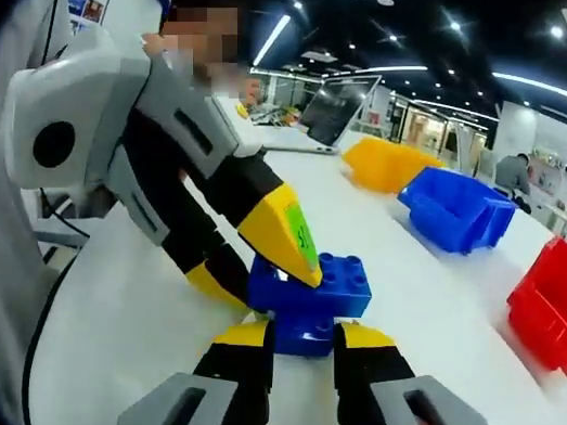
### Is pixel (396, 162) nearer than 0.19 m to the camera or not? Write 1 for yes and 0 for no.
0

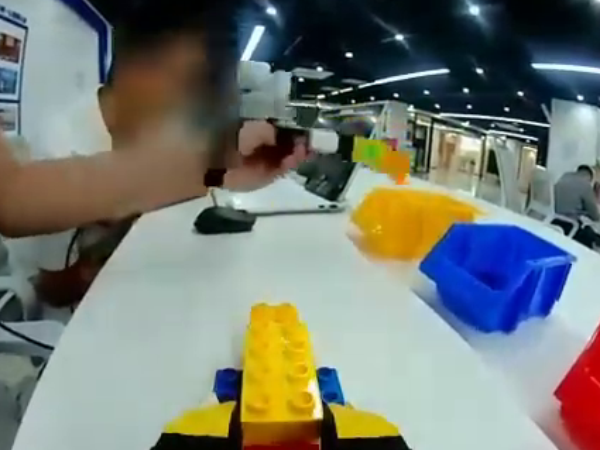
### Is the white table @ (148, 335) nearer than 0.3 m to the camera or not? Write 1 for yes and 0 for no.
1

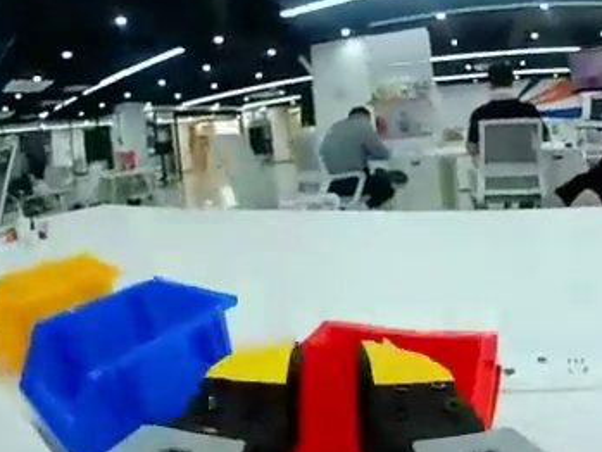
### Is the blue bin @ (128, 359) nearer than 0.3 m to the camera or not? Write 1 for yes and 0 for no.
1

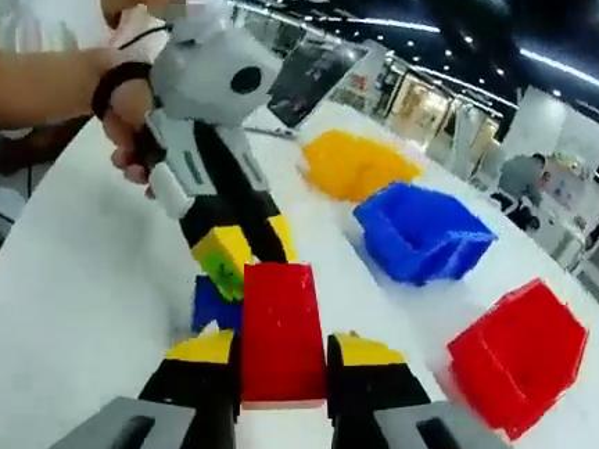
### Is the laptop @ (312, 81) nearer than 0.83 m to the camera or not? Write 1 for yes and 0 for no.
1

